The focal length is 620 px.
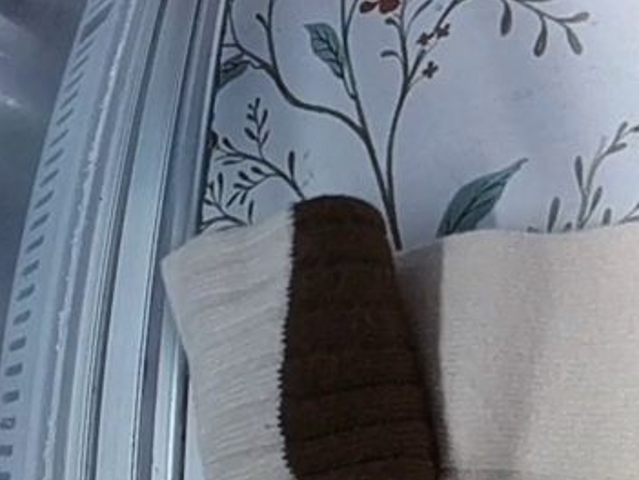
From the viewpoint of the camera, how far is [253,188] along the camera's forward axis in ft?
0.548

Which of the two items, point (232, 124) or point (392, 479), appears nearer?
point (392, 479)

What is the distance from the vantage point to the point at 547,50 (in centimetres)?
12.0

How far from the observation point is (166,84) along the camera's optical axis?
0.223 metres

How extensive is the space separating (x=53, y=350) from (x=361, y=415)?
15.9 cm

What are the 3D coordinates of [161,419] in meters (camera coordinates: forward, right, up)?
(0.159, -0.043, -0.048)

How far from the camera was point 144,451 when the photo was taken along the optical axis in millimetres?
161

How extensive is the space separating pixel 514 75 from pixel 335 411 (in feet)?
0.262

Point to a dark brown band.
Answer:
(352, 404)

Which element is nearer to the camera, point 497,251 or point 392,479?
point 392,479

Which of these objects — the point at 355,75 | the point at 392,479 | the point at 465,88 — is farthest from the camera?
the point at 355,75

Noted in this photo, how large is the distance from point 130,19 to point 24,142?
97 mm

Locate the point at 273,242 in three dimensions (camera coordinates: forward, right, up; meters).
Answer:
(0.102, -0.007, 0.000)

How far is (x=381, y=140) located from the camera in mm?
142

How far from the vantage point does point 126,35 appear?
263 millimetres

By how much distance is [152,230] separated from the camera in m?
0.193

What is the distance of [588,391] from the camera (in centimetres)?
9.1

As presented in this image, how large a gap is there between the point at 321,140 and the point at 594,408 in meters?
0.095
